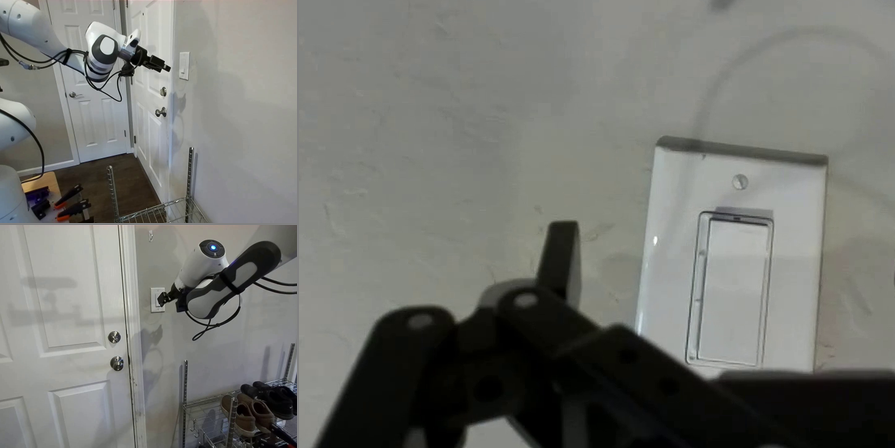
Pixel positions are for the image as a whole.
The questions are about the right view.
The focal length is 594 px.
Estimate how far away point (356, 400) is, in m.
0.09
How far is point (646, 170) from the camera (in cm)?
27.6
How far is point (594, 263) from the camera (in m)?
0.27
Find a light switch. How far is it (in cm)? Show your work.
Position in the image: (734, 269)
Endpoints: (643, 252), (819, 270)
Apparent size = √((819 - 643)² + (270 - 252)²) = 177 px
Physical size ≈ 7.9 cm
Depth = focal length · physical size / apparent size = 594 · 7.9 / 177 = 26.5 cm
